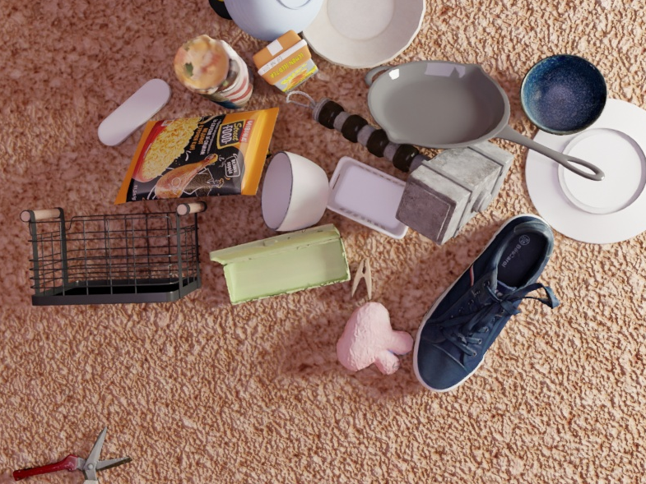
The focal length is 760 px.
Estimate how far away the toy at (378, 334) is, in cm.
110.4
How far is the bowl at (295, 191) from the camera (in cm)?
108.6
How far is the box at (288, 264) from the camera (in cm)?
111.4
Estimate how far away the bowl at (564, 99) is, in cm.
105.4
